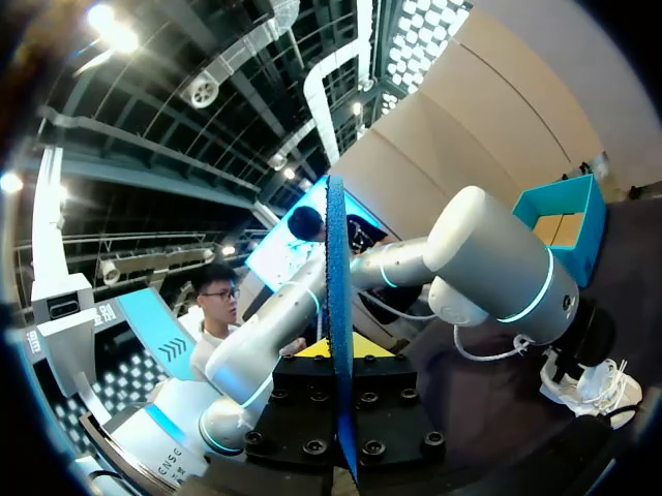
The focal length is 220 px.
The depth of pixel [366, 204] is 6.6 feet.
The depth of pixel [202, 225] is 23.5 feet.
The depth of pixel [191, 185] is 18.0 feet.
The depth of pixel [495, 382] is 1.3 feet.
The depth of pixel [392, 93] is 20.6 feet.
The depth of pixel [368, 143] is 6.2 feet.
